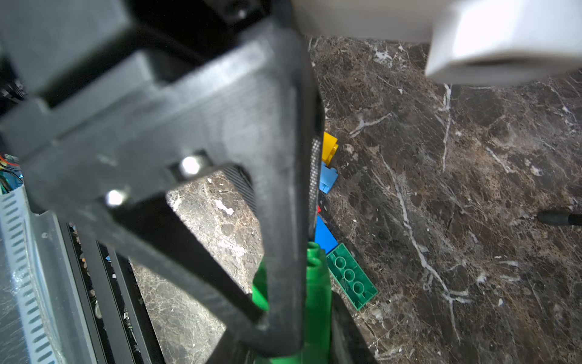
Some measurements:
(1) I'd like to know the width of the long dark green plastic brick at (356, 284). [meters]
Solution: 0.032
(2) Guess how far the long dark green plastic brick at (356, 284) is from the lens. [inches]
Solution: 9.5
